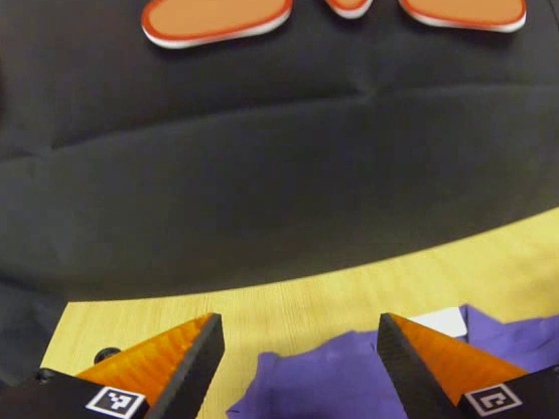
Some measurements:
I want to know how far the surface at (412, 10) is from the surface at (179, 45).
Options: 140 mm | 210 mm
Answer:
210 mm
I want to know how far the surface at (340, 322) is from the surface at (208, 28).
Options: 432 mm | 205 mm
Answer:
432 mm
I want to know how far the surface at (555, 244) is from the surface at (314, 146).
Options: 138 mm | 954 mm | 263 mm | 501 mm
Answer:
501 mm
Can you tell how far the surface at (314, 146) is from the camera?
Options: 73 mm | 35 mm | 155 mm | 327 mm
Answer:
327 mm
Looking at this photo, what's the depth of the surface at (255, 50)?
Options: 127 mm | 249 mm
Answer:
249 mm
